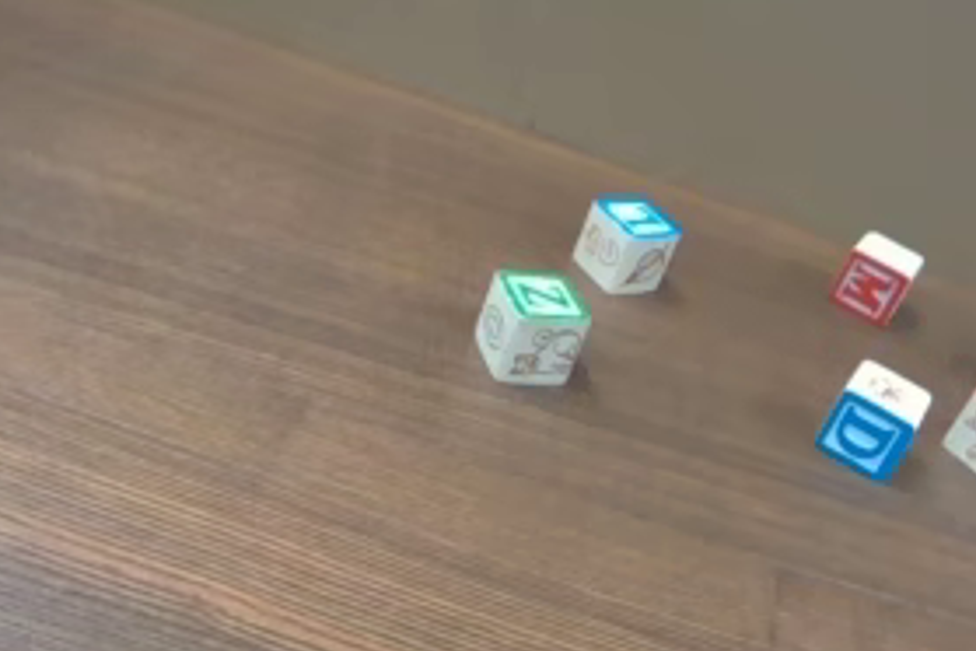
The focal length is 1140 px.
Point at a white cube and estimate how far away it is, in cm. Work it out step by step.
Position in the image: (529, 330)
Opposite edges: (533, 271), (533, 383)
Span in pixels = 383 - 271 = 112 px
Actual span ≈ 4.2 cm
Depth = focal length · actual span / span in pixels = 1140 · 4.2 / 112 = 42.8 cm
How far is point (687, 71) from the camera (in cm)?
59.7
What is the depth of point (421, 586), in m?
0.330
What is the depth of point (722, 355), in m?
0.486
